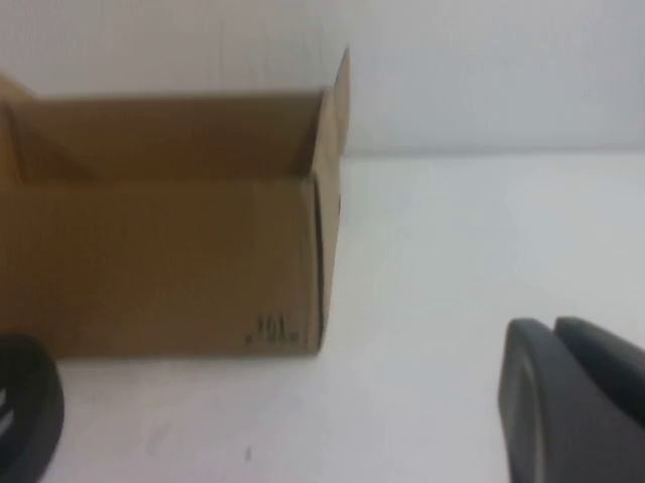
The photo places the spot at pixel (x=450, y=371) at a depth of 0.415 meters.
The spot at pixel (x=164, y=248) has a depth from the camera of 0.391 meters.
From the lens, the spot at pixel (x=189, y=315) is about 0.417 meters away.
